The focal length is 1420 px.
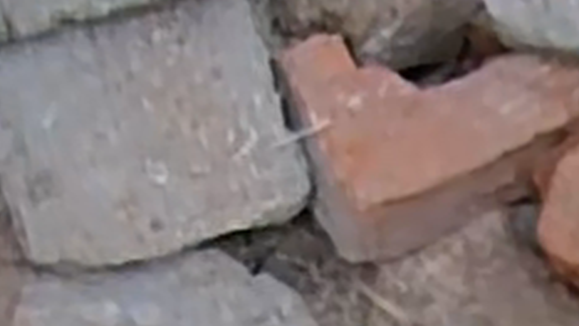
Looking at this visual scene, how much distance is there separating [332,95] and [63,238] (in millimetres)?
82

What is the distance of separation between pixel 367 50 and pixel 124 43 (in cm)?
6.8

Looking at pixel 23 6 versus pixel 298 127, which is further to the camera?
pixel 298 127

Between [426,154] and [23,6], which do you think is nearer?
[23,6]

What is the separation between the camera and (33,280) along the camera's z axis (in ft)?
1.275

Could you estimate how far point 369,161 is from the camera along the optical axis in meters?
0.377

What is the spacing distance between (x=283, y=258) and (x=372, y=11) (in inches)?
3.41

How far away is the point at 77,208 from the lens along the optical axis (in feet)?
1.220

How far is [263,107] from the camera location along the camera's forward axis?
1.262ft

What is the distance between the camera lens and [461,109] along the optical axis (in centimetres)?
38.5

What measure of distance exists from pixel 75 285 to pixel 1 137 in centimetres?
4.9

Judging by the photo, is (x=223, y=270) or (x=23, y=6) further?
(x=223, y=270)

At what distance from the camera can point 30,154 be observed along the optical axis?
0.369 m

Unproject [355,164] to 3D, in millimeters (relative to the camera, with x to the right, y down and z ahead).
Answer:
(17, 0, 377)

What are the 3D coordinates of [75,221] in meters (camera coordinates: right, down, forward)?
(-0.056, 0.015, 0.371)

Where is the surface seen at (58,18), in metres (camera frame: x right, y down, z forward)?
(-0.057, -0.035, 0.348)

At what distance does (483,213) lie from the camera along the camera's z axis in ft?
1.355

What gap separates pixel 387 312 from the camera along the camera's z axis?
42.3 centimetres

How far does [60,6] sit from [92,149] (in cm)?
4.3

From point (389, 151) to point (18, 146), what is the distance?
98 mm

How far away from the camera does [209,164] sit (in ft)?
1.244
